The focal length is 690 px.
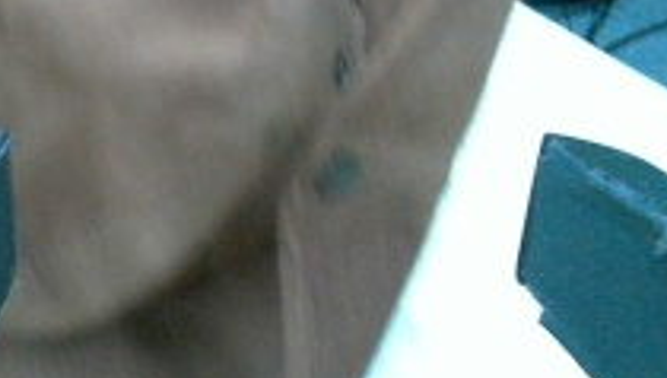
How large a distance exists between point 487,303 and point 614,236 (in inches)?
10.68

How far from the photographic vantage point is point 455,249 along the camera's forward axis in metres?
0.371

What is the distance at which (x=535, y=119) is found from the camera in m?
0.446

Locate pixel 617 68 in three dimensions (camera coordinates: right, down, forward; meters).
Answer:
(0.181, -0.080, 0.488)

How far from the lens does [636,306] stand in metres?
0.085

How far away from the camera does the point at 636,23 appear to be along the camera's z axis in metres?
1.598

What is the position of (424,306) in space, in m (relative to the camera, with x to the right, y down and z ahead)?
(0.041, 0.055, 0.345)

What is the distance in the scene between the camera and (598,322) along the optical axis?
0.299ft

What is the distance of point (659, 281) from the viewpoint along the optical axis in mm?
81

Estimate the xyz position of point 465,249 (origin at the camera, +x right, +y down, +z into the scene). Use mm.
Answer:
(64, 30, 371)

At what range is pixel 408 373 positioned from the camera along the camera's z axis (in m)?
0.320

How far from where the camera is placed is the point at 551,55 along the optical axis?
491 millimetres

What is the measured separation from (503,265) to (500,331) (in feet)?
0.129

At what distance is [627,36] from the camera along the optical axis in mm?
1558
